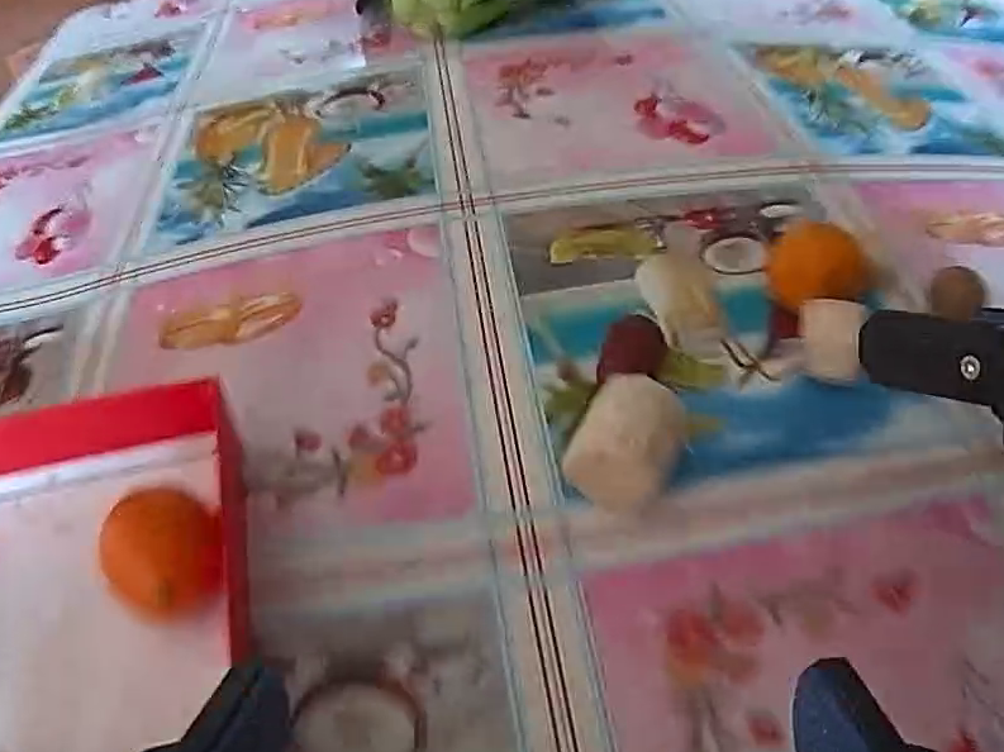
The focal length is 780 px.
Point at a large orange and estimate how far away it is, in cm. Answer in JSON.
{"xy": [162, 539], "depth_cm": 16.9}
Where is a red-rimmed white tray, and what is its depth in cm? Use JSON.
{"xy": [36, 471], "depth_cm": 20.6}
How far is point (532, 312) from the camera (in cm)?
25.2
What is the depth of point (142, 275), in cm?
27.7
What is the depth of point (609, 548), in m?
0.20
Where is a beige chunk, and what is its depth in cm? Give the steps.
Position in the image: (619, 460)
Edge pixels: (596, 503), (659, 384)
Apparent span = √((659 − 596)² + (503 − 384)²) = 135 px
Real span ≈ 3.5 cm
Distance = focal length × real span / apparent span = 780 × 3.5 / 135 = 20.2 cm
